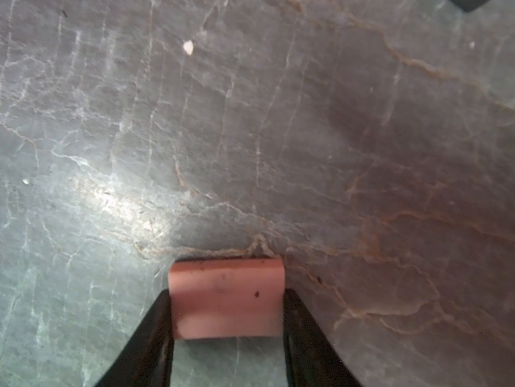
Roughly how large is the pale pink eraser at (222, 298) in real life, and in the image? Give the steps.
Actual size ≈ 4.2 cm
Endpoints: (171, 300), (282, 296)
Apparent size = √((282 - 171)² + (300 - 296)²) = 111 px
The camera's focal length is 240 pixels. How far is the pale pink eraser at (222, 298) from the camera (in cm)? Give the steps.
Depth = focal length × actual size / apparent size = 240 × 4.2 / 111 = 9.1 cm
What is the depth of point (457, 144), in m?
0.097
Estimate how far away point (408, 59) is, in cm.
9.4
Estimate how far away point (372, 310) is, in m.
0.100
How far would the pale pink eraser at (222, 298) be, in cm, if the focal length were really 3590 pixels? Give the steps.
Depth = focal length × actual size / apparent size = 3590 × 4.2 / 111 = 135.8 cm
